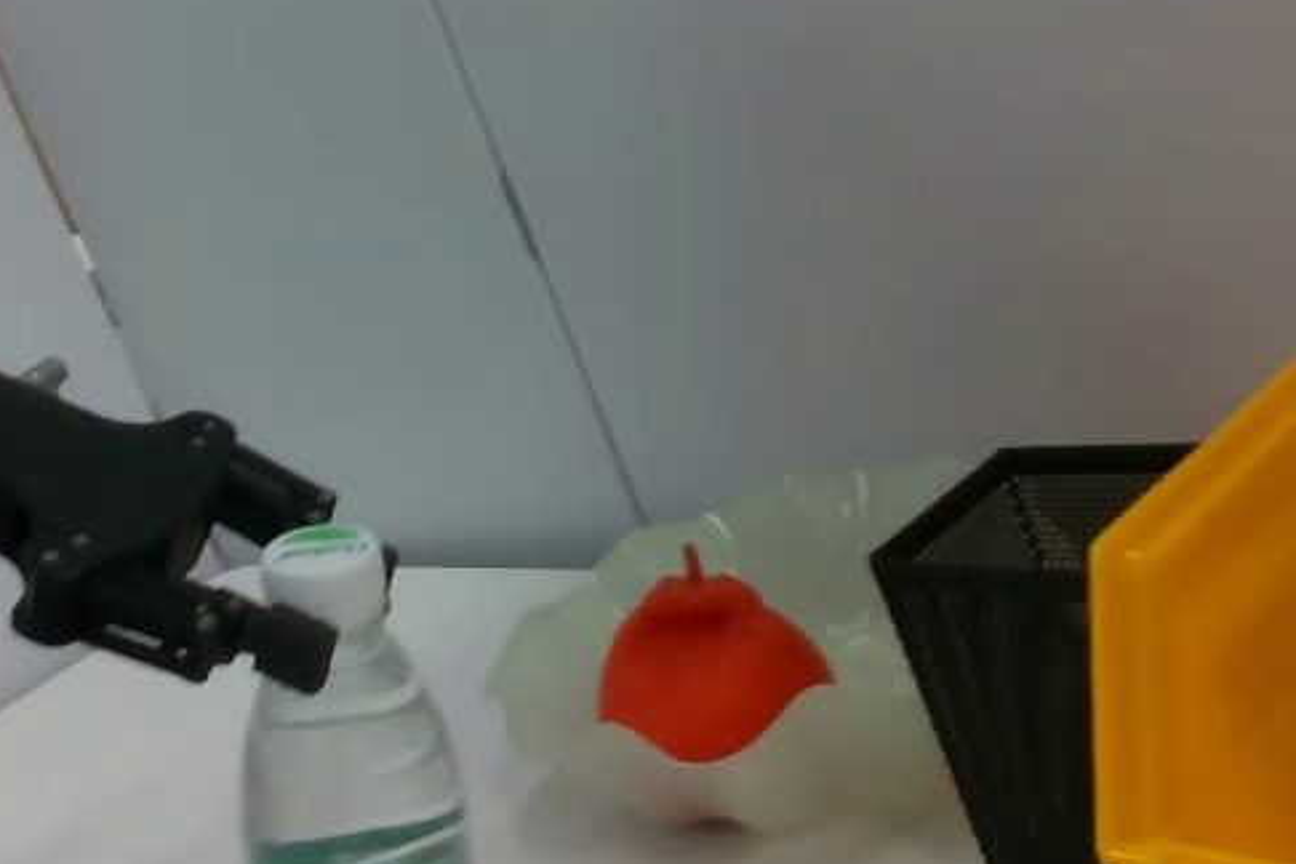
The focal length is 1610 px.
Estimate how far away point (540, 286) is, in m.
0.83
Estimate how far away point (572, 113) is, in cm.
76.8
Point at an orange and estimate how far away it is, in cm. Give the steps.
Position in the image: (713, 665)
Edge pixels: (650, 742), (766, 605)
Apparent size = √((766 - 650)² + (742 - 605)²) = 180 px
Physical size ≈ 6.2 cm
Depth = focal length × physical size / apparent size = 1610 × 6.2 / 180 = 55.5 cm
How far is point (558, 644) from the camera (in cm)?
64.4
